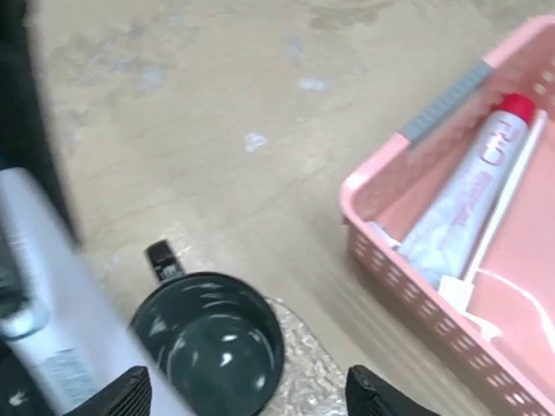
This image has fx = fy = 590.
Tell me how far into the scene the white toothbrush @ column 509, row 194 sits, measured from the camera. 0.425 m
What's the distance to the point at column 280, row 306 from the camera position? 0.419 m
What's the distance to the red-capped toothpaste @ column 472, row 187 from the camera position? 0.420 m
